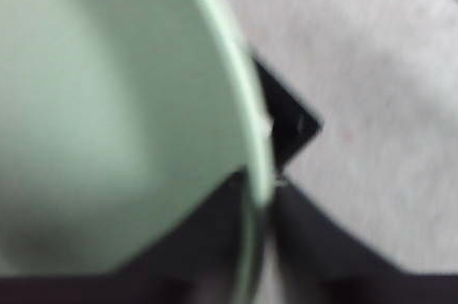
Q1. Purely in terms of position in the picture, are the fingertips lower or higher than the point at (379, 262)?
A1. Higher.

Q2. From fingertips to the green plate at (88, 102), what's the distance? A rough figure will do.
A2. 8 centimeters.

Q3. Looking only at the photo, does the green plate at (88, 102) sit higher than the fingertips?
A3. Yes.

